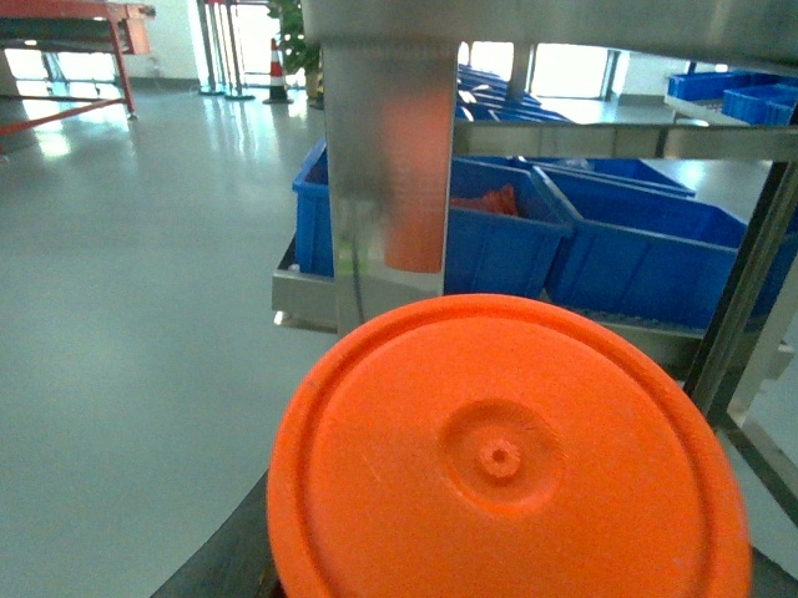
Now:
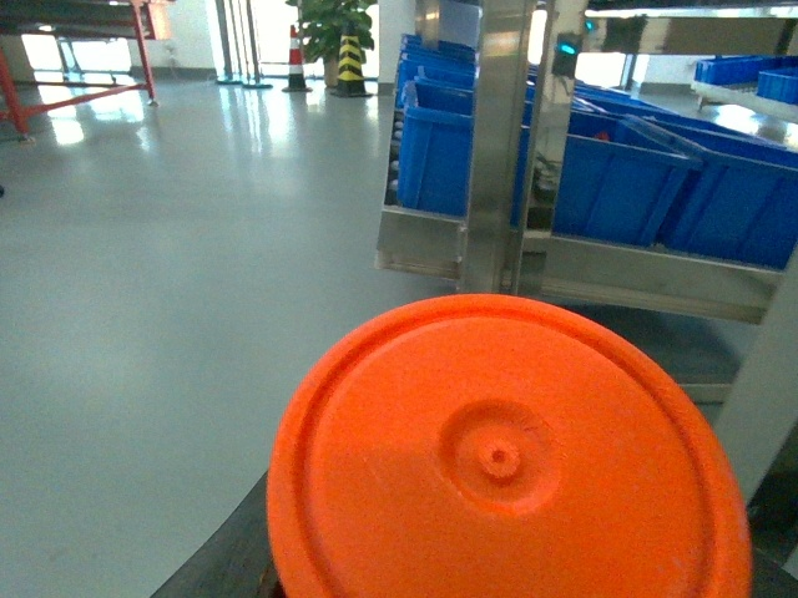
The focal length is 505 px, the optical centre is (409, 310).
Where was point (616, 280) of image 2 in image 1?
hidden
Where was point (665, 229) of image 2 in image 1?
[550, 286]
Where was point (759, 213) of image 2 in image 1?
[635, 273]
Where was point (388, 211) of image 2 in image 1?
[279, 276]
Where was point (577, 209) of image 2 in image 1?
[462, 271]
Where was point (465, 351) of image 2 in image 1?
moved
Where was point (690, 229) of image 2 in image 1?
[571, 287]
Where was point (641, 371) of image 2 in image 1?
on the gripper
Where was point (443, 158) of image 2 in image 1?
[331, 227]
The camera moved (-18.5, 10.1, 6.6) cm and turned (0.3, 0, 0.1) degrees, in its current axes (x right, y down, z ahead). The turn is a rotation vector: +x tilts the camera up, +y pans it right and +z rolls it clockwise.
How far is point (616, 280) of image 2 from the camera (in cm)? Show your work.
In image 1: hidden, so can't triangulate
Depth ≈ 84.6 cm
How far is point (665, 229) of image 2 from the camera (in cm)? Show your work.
In image 1: (550, 286)
Lens distortion: small
With the camera's turn undone = (550, 286) rotated by (-0.3, 0, -0.1) degrees = (550, 288)
Shift in x = 550 − 665 = -115 px
Pixels from centre = 550 − 409 = 141 px
Depth = (focal length × move right − pixels from centre × move ahead) / shift = (505 × (-18.5) − 141 × 6.6) / (-115) = (-9342.5 − 930.6) / (-115) = -10273.1 / (-115) = 89.3 cm
